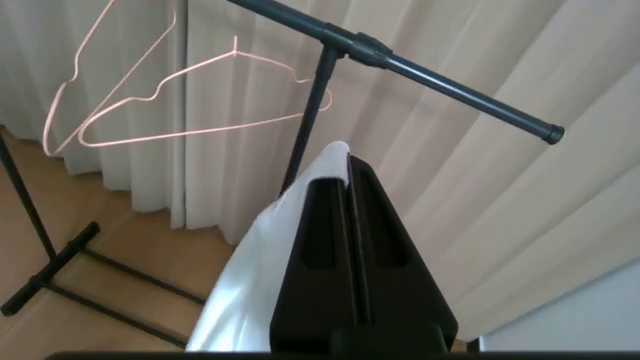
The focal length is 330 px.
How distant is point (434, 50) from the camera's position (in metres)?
0.742

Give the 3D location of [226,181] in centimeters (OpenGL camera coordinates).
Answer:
(-36.1, -0.1, -127.8)

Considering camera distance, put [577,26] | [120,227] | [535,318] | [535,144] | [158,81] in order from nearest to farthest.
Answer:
[577,26]
[535,144]
[158,81]
[535,318]
[120,227]

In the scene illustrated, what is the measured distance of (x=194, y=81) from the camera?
953 mm

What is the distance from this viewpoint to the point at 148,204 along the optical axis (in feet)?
4.800

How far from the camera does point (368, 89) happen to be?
910 millimetres

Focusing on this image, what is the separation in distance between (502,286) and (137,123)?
146.0 centimetres

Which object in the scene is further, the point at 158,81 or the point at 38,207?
the point at 38,207

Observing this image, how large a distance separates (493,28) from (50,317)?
5.252 ft

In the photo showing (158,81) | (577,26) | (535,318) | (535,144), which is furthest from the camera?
(535,318)

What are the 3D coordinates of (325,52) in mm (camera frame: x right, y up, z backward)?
(9, 160, -403)

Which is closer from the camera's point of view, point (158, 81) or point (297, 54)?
point (297, 54)

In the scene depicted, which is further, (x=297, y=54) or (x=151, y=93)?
(x=151, y=93)

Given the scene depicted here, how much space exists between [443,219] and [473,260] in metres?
0.229

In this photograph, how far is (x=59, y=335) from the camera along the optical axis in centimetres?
109.6

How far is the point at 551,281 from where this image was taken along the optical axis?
3.641ft

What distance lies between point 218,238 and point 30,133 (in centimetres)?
99.8

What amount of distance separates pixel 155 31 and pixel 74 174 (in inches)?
39.09

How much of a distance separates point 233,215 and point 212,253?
0.250m

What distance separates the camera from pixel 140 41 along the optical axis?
943 millimetres

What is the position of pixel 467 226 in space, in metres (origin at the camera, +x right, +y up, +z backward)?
(0.486, -0.147, -1.052)

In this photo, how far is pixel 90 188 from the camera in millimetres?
1500

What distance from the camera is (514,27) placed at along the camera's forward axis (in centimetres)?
67.4
